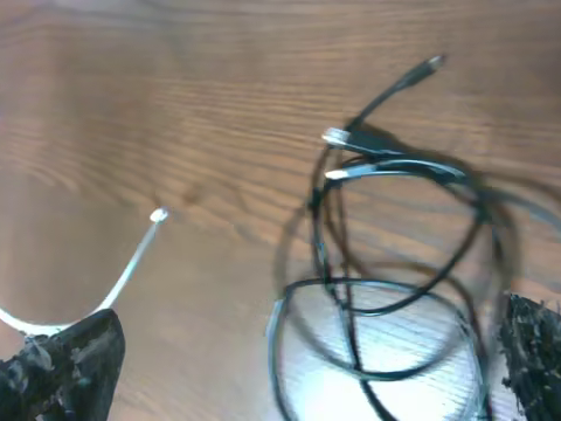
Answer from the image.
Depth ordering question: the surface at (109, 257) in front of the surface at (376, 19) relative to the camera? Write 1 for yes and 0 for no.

0

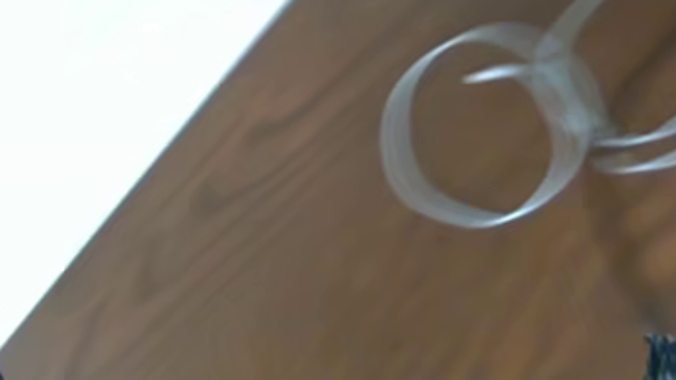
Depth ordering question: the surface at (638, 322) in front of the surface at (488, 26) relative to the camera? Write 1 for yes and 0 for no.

1

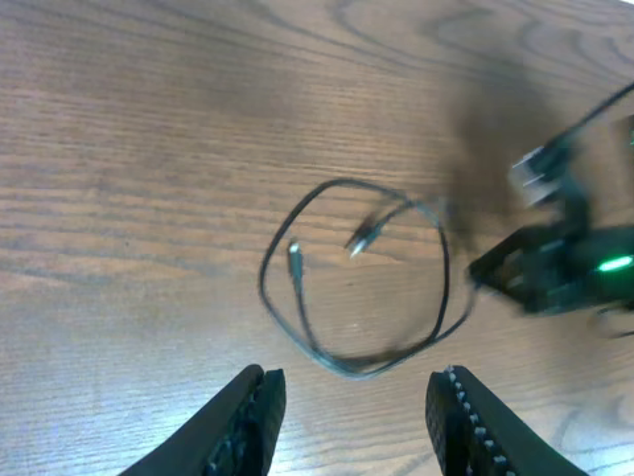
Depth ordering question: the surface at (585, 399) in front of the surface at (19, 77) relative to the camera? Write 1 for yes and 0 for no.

0

